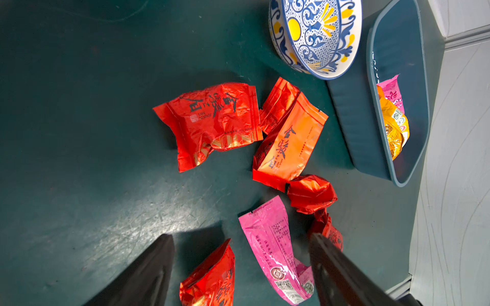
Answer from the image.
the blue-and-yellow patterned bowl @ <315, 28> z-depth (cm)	21
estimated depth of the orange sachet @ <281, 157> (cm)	18
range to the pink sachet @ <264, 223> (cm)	19
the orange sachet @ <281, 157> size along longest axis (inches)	4
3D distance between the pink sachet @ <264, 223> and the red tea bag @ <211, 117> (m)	0.13
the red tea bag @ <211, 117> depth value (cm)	14
